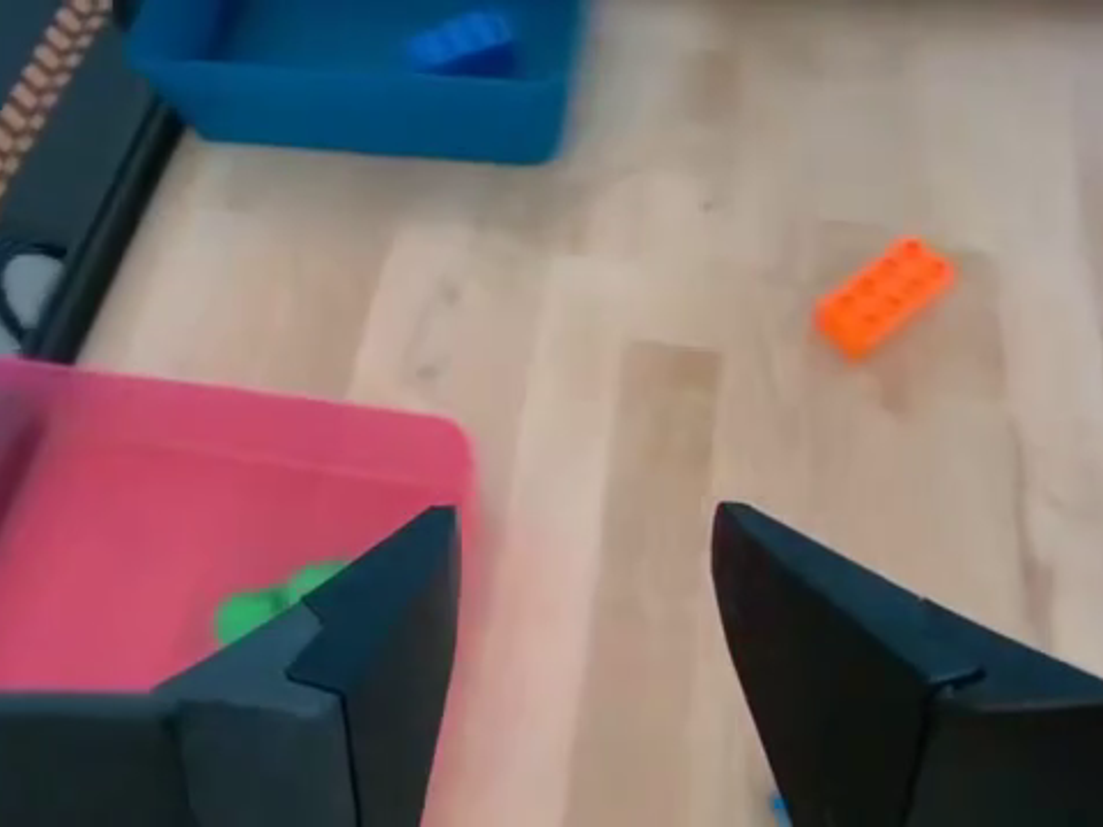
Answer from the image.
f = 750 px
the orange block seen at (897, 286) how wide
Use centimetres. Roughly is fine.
3cm.

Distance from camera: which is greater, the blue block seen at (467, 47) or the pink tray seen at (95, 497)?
The blue block.

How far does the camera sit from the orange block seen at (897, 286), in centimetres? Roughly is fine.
37cm.

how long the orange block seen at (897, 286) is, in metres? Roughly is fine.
0.07m.

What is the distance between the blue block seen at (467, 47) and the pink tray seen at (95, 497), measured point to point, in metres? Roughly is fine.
0.33m.

